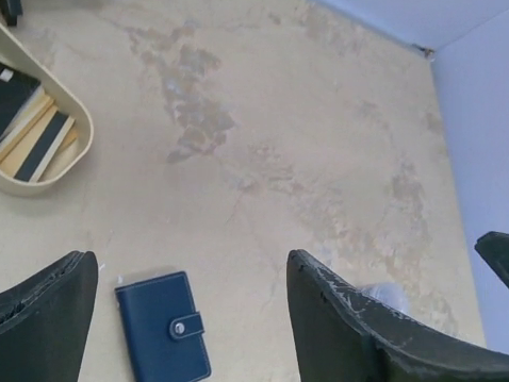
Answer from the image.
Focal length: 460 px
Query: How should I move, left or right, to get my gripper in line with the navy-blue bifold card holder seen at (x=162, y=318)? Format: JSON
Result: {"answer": "left"}
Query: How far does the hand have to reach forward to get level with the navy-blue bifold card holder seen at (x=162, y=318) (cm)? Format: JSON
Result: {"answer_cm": 11.6}
